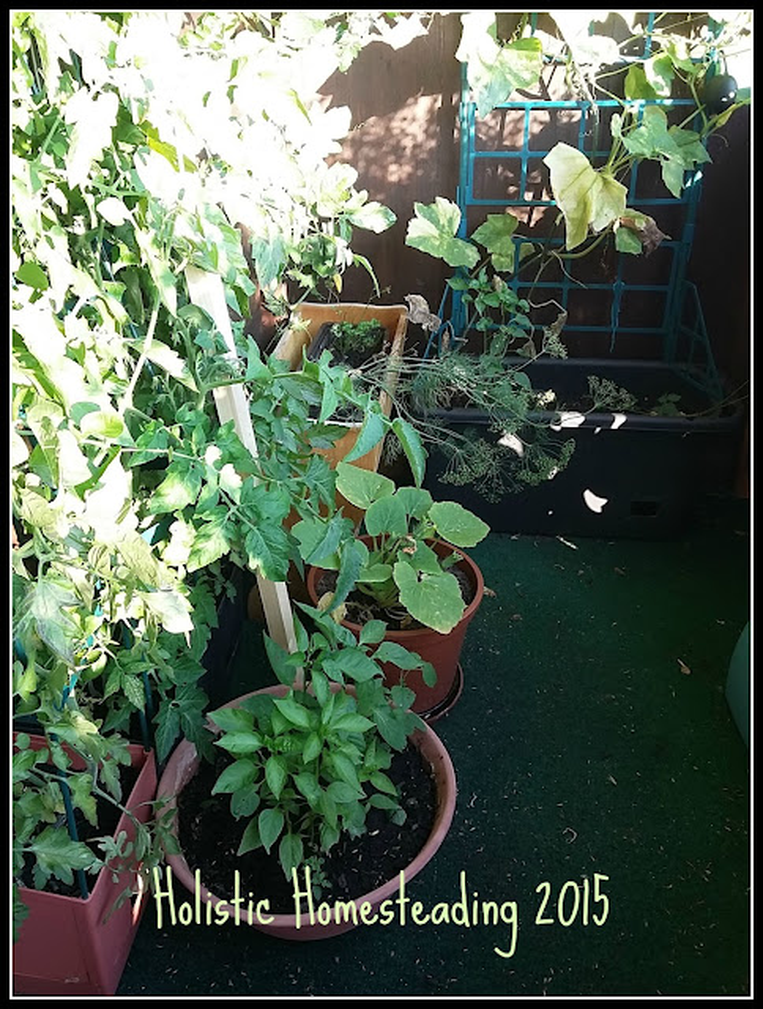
i need the depth for the black plastic planter box
No need to be exact.
approx. 275 centimeters

is the terracotta pot at <375, 899> further away than 140 centimeters from cam
Answer yes or no.
yes

So how far away from us is the wooden stake in this picture? No need to be exact.
approx. 194 centimeters

the camera and the surface at <669, 454> less than 200 centimeters apart? Answer yes or no.
no

From the camera, how far is the surface at <468, 848>? No need to be exact.
approx. 213 centimeters

Range to the surface at <612, 478>? No need to be exact.
approx. 278 centimeters

how far away is the black plastic planter box at <610, 459> from the terracotta pot at <375, 899>
No need to be exact.
approx. 122 centimeters

From where this photo was taken, how far away is the surface at <700, 800>? No need to be exact.
approx. 220 centimeters

